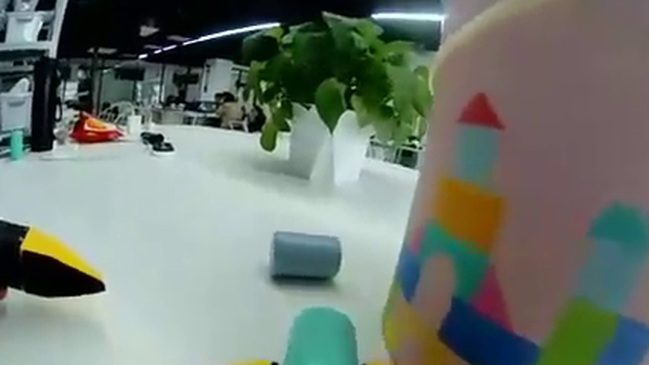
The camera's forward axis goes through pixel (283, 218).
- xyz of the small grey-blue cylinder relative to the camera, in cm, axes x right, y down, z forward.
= (-0.2, 2.3, 20.3)
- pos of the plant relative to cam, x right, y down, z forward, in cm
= (4.0, -23.9, 44.1)
